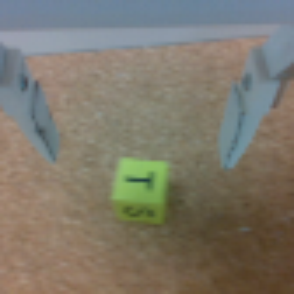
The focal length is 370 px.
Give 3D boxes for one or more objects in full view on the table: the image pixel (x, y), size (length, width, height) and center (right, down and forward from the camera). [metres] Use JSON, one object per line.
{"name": "yellow letter cube", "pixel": [138, 190], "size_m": [0.058, 0.037, 0.034], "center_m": [-0.002, 0.026, 0.278]}

